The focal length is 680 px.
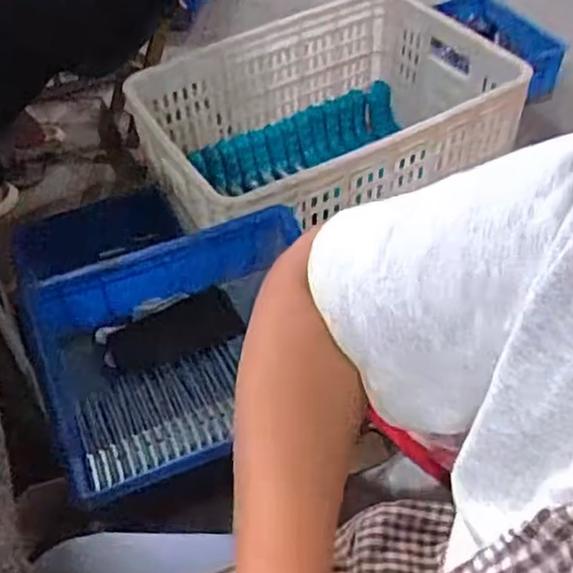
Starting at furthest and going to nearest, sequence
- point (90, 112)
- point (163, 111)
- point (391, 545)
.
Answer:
point (90, 112) > point (163, 111) > point (391, 545)

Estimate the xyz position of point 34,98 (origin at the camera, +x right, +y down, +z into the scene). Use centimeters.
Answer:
(-63.9, -47.6, 167.8)

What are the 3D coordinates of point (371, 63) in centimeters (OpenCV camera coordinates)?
(16.9, -44.9, 138.3)

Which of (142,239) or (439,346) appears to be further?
(142,239)

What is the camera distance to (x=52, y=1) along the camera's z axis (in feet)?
4.543

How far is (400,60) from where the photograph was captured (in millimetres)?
1363

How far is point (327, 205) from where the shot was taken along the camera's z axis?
106.6cm

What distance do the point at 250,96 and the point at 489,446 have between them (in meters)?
1.170

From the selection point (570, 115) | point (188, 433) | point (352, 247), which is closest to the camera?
point (352, 247)

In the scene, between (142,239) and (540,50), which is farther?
(540,50)

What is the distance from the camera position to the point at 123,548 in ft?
1.763

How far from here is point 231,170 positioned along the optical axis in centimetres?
136.5

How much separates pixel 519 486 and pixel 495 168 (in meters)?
0.135

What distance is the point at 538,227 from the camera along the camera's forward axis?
260 mm

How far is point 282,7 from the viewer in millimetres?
2226

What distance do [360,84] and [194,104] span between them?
1.155ft

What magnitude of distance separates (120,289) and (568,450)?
2.085 ft

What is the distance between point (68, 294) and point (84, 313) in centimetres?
4.5

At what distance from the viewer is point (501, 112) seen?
1127 millimetres

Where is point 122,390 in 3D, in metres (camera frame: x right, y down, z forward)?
(-0.188, 0.118, 0.771)

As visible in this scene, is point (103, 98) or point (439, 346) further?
point (103, 98)

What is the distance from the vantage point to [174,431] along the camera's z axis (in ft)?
2.421

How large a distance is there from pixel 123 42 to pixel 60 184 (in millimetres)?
414
